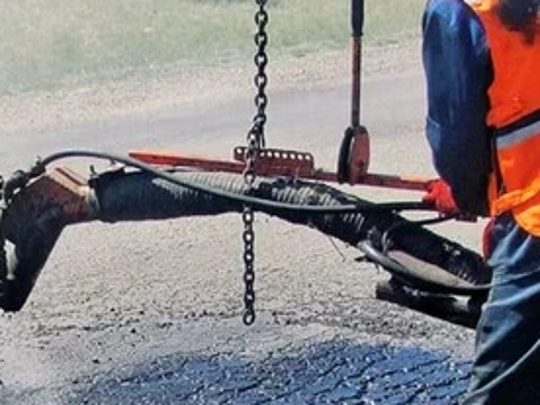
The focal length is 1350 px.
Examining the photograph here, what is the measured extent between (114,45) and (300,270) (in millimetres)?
11687

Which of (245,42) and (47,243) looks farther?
(245,42)

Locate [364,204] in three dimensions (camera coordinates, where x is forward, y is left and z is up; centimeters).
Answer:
(405, -28, -1)

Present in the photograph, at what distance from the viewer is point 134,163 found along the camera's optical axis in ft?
14.2

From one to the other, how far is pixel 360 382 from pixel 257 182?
1.39m

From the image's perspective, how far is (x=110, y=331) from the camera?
236 inches

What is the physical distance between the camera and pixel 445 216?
3953mm

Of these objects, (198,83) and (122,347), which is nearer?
(122,347)

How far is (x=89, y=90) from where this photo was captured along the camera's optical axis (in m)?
13.7

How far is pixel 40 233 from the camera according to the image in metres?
4.64

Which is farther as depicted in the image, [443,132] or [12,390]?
[12,390]

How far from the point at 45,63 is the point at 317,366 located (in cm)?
1146

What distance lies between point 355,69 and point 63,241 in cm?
380

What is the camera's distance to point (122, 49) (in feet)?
57.8

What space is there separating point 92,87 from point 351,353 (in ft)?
29.0

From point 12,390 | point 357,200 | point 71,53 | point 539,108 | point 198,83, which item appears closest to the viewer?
point 539,108

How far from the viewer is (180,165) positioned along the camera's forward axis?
4421 millimetres

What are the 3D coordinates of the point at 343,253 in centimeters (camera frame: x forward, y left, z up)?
(708, -38, -26)

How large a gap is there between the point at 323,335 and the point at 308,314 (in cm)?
31

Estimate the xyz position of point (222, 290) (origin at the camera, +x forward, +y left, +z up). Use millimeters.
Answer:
(6565, 233, -427)

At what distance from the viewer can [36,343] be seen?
5.86 metres

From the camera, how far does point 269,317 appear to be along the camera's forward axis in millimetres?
6147

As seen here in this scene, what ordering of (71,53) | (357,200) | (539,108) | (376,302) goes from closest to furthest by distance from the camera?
(539,108), (357,200), (376,302), (71,53)
